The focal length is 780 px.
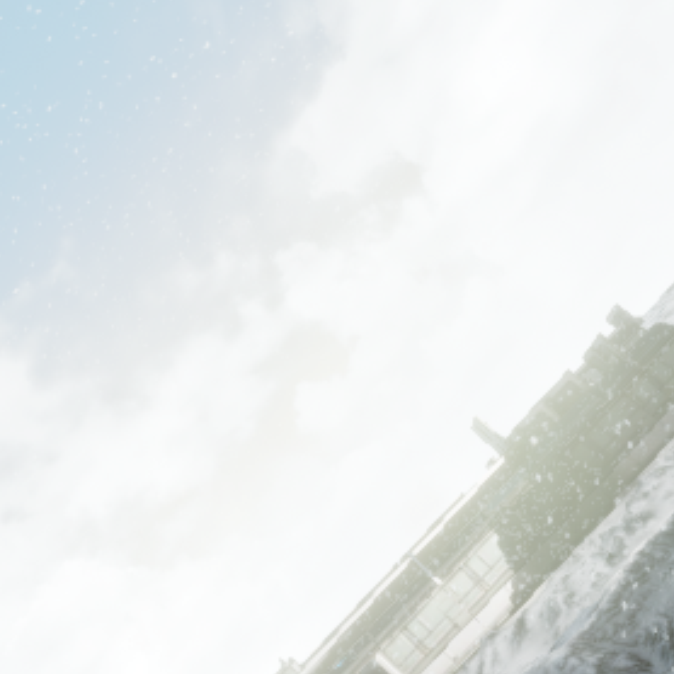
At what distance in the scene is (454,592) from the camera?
102 ft

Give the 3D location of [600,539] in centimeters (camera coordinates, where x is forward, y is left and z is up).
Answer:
(2918, -986, -783)

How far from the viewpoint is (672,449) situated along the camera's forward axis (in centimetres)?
3151

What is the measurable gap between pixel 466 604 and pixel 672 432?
1071cm

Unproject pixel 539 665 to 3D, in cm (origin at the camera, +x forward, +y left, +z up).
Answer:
(1640, -444, -728)

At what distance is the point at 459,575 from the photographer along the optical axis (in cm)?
3119

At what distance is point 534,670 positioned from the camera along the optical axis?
54.0ft

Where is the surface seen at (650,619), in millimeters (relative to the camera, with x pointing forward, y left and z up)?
(15054, -6164, -5653)

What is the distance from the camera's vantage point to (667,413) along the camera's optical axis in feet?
106

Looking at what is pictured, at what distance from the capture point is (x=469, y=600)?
3084 centimetres

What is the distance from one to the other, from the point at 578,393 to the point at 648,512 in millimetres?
8694

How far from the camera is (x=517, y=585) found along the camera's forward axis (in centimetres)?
3082

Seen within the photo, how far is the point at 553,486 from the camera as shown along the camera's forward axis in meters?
31.9

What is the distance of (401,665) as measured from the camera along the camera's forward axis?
1195 inches
